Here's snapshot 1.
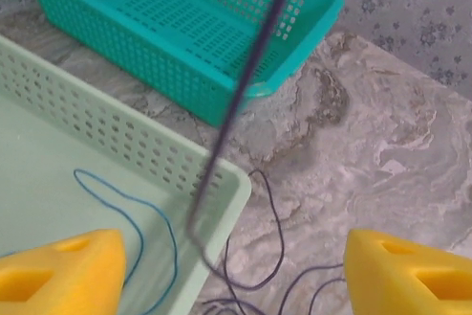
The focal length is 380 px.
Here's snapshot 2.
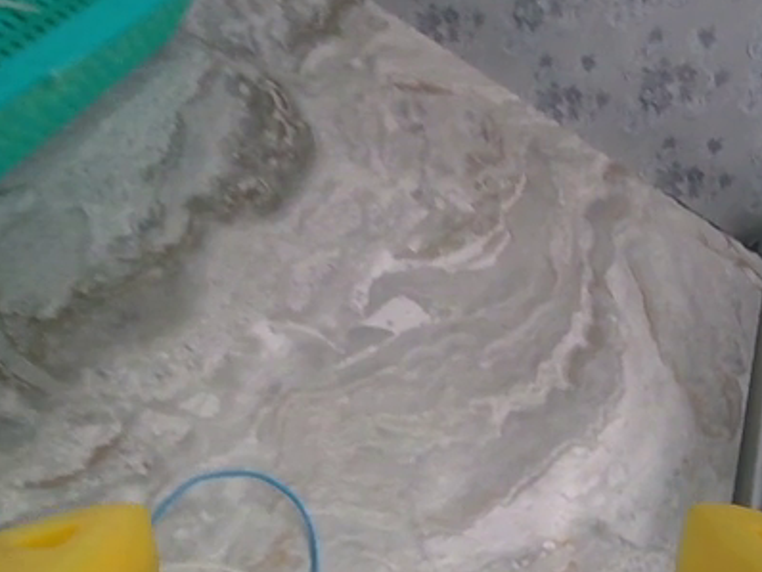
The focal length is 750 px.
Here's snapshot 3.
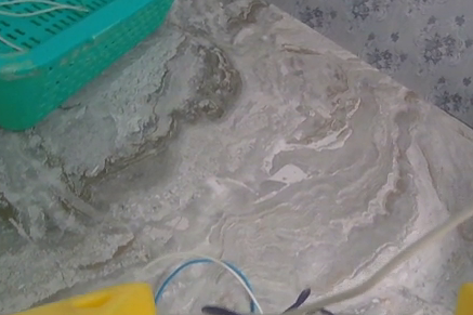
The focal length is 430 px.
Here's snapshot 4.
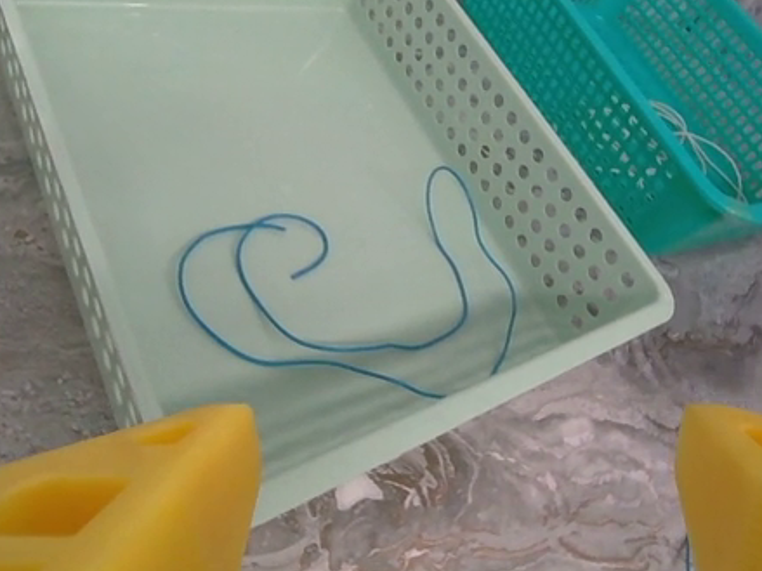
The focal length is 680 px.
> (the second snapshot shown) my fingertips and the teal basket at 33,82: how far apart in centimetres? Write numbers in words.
Twenty-two centimetres.
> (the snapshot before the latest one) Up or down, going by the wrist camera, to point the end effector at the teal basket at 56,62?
Up.
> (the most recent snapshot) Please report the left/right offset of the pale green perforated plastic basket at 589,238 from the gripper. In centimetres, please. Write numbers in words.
Right seven centimetres.
